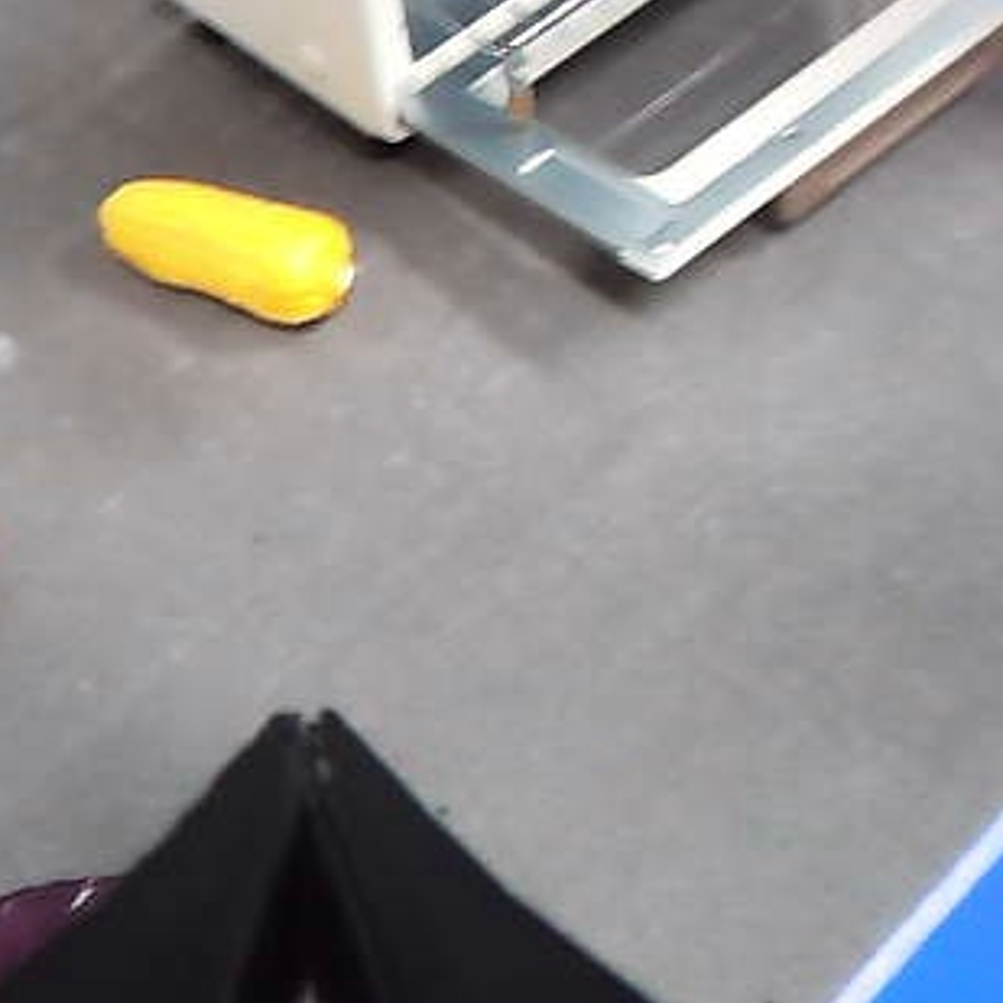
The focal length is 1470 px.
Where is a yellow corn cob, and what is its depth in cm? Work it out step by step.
Pixel: (267, 258)
Edge pixels: (212, 297), (238, 193)
Span in the image = sqrt((238 - 212)^2 + (297 - 193)^2) = 107 px
True span: about 4.5 cm
Distance = focal length * true span / span in the image = 1470 * 4.5 / 107 = 61.8 cm
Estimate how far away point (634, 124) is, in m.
0.651
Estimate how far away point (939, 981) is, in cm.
41.8
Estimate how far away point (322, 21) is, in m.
0.627
